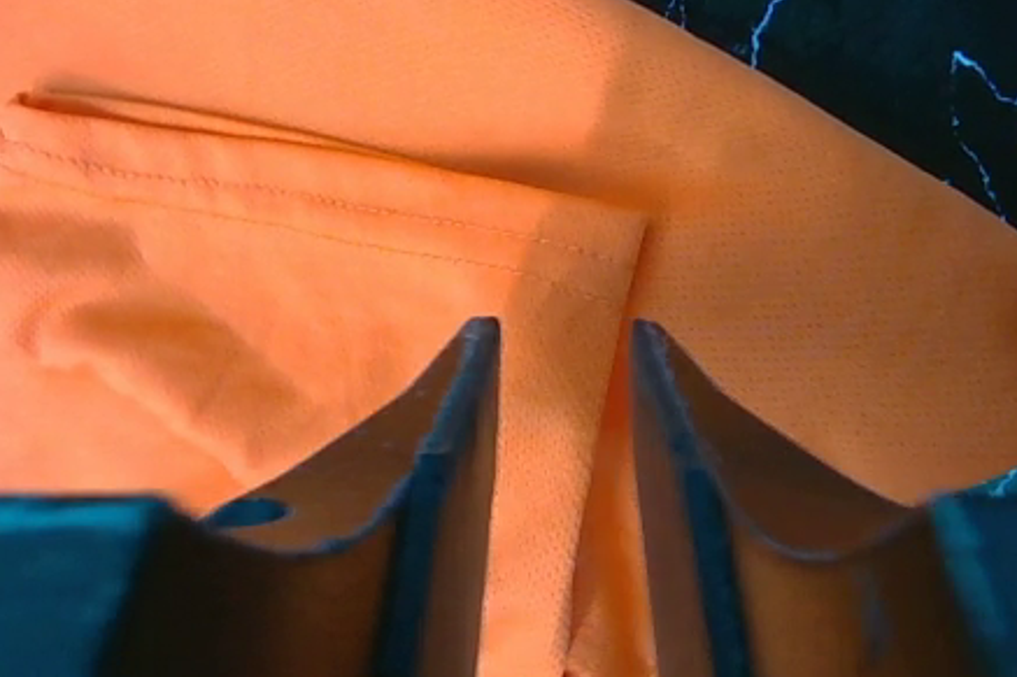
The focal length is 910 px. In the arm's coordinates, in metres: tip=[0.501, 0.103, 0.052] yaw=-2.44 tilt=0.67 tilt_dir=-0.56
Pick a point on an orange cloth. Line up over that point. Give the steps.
Orange cloth: pixel (317, 126)
Going straight down, the gripper lands at: (584, 305)
Gap right in the picture ≈ -0.060 m
Gap up in the picture ≈ 0.028 m
Picture right, in the arm's axes = (cos(yaw), sin(yaw)) = (cos(-2.44), sin(-2.44)) = (-0.764, -0.645)
Picture up, in the arm's axes = (-sin(yaw), cos(yaw)) = (0.645, -0.764)
Move = gap right · picture right + gap up · picture up = -0.060 · (-0.764, -0.645) + 0.028 · (0.645, -0.764) = (0.064, 0.017) m
Target = tip + move = (0.501, 0.103) + (0.064, 0.017) = (0.565, 0.120) m
Length of the move = √(0.064² + 0.017²) = 0.066 m
Lined up to begin with (within 0.02 m)? 0.066 ≥ 0.02, so no
